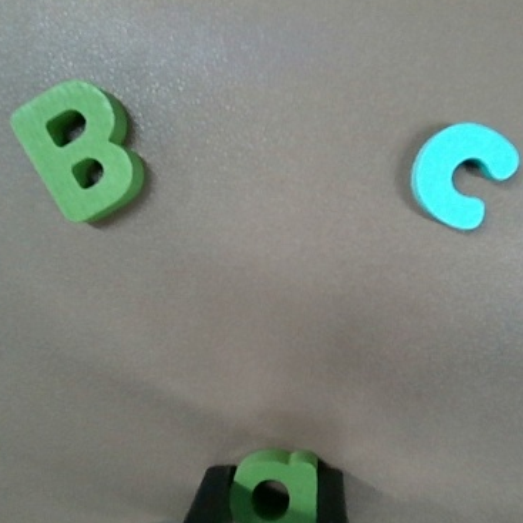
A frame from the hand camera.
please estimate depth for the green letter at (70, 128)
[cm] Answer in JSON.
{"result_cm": 14.0}
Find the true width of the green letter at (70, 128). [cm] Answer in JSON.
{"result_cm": 2.5}
